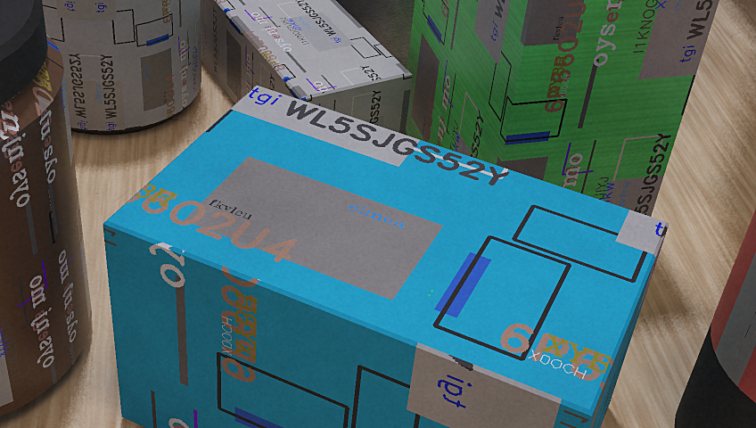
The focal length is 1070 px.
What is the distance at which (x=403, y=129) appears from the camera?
41.7cm

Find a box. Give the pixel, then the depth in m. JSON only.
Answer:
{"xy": [365, 283], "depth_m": 0.255}

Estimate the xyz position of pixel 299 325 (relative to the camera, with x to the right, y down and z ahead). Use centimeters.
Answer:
(-1.9, 2.6, 25.4)

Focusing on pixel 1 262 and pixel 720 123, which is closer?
pixel 1 262

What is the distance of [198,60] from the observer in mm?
431

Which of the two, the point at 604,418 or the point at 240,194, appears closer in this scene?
the point at 240,194

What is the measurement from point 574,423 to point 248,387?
8.8 centimetres

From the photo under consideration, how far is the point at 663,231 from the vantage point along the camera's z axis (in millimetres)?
281

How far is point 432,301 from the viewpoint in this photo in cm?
25.2

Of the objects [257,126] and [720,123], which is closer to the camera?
[257,126]

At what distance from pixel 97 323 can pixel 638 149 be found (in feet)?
0.61

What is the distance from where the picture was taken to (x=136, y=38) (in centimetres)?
39.3

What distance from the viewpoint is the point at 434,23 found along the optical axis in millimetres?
388

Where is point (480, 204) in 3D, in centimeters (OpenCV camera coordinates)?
(2.7, -0.2, 28.3)

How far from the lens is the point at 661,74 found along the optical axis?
338 mm

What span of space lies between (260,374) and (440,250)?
0.06 meters

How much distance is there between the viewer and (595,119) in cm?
34.2

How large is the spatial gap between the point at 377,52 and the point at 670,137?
118mm
